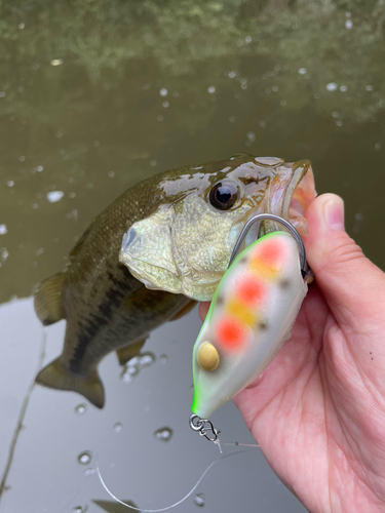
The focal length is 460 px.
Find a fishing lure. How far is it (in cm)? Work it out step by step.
Position in the image: (247, 319)
Endpoints: (196, 430), (291, 225)
Apparent size = √((291 − 196)² + (430 − 225)²) = 226 px
Actual size ≈ 7.6 cm
Depth = focal length × actual size ÷ apparent size = 460 × 7.6 ÷ 226 = 15.5 cm
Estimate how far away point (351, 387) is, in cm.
19.4
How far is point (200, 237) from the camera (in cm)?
19.3
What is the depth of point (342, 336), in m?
0.204
